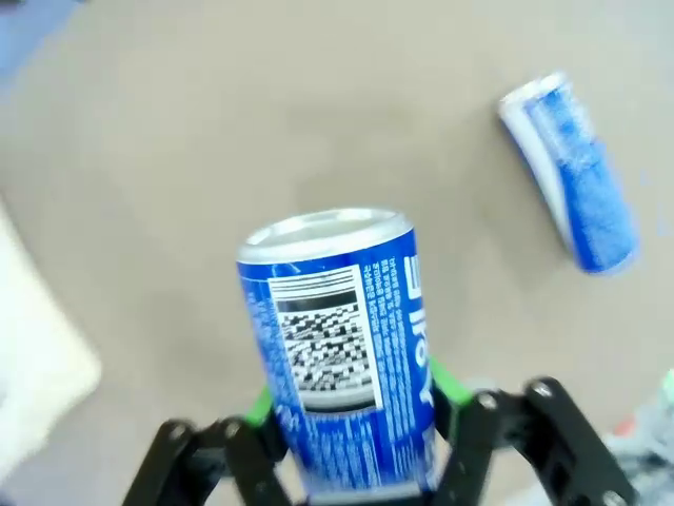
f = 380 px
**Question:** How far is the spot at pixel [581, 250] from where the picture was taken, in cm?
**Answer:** approx. 21.9 cm

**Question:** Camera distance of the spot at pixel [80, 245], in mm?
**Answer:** approx. 244 mm

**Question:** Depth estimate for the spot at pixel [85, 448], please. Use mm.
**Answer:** approx. 290 mm

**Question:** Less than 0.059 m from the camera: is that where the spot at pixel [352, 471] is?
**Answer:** no

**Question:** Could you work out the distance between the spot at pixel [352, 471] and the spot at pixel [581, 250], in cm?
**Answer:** approx. 20.7 cm

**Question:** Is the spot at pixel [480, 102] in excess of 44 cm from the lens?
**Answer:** no

